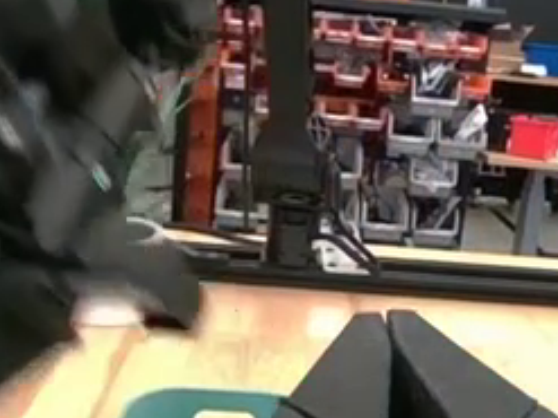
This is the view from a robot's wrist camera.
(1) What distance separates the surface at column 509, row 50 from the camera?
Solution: Approximately 3.49 meters
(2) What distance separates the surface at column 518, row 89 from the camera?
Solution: Approximately 3.58 meters
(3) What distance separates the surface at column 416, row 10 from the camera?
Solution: Approximately 2.23 meters
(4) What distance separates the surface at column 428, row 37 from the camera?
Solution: Approximately 2.25 meters
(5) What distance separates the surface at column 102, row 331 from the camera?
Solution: Approximately 0.62 meters
